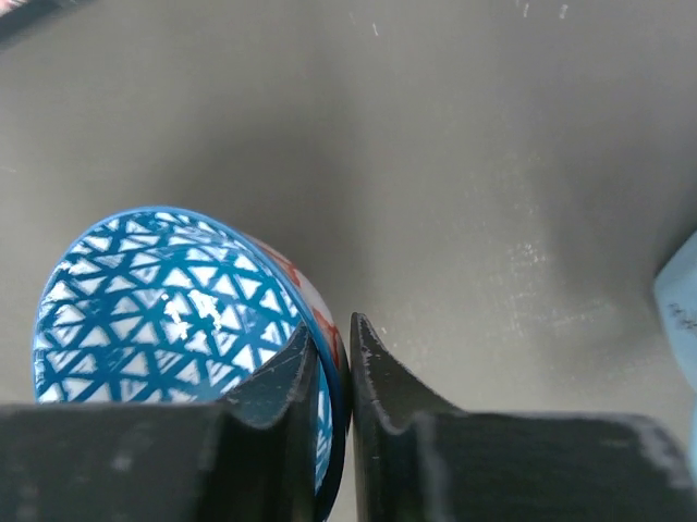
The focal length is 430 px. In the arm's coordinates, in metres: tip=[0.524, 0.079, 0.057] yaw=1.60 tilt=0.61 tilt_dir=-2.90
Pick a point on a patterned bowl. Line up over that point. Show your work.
Patterned bowl: pixel (166, 305)
Going straight down, the gripper lands at: (350, 291)
Error right in the picture: about -0.069 m
Error up in the picture: about -0.001 m
Picture right, in the arm's axes = (cos(yaw), sin(yaw)) = (cos(1.60), sin(1.60)) = (-0.029, 1.000)
Picture up, in the arm's axes = (-sin(yaw), cos(yaw)) = (-1.000, -0.029)
Move = error right * picture right + error up * picture up = -0.069 * (-0.029, 1.000) + (-0.001) * (-1.000, -0.029) = (0.003, -0.069) m
New position = tip + move = (0.524, 0.079) + (0.003, -0.069) = (0.527, 0.010) m
Distance to move = sqrt(0.003^2 + (-0.069)^2) = 0.069 m
Lined up before moving (within 0.02 m)? 0.069 >= 0.02, so no
